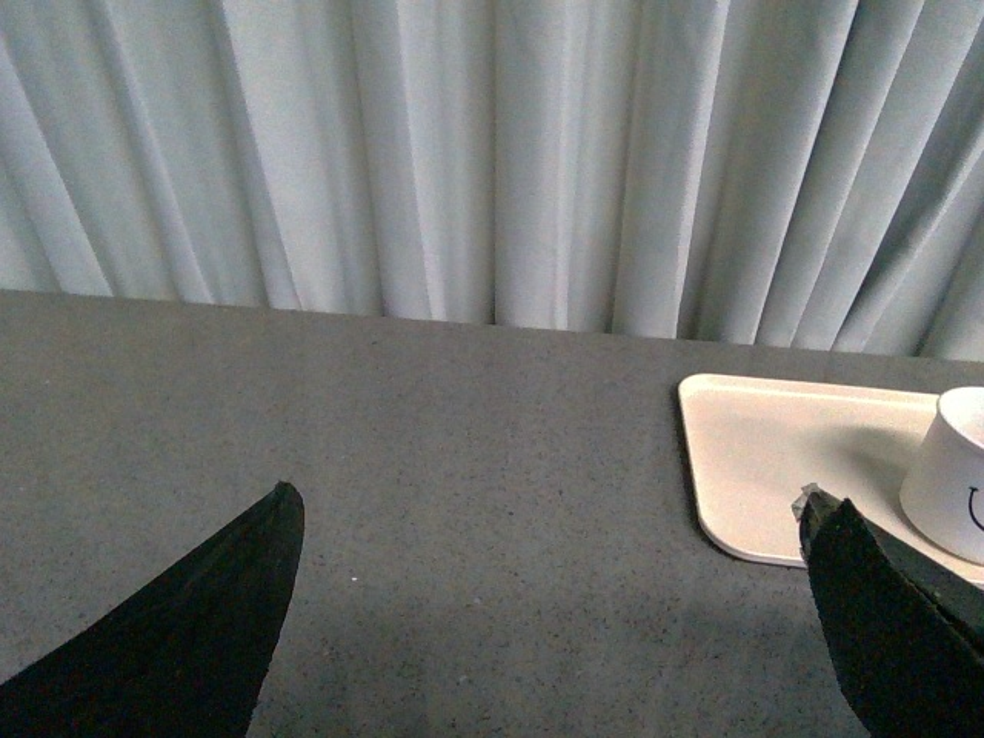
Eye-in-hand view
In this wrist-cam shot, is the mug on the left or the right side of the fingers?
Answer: Right
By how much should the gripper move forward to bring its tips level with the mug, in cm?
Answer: 21.6 centimeters
